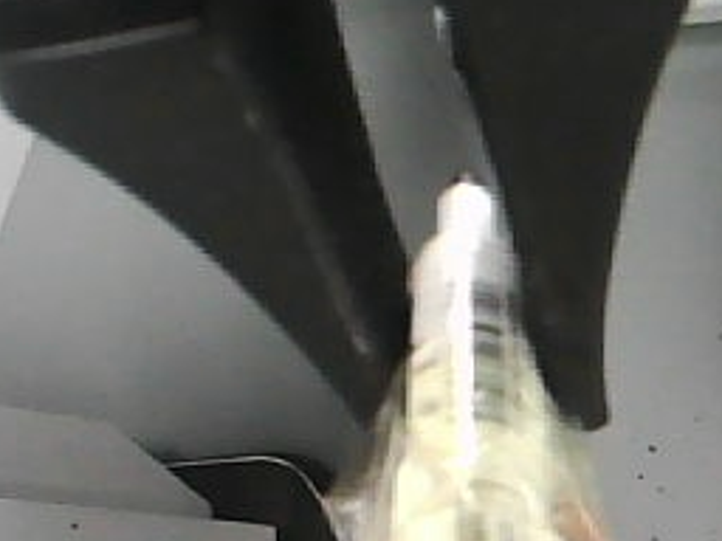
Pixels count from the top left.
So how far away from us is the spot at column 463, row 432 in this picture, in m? 0.127m
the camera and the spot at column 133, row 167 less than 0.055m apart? No
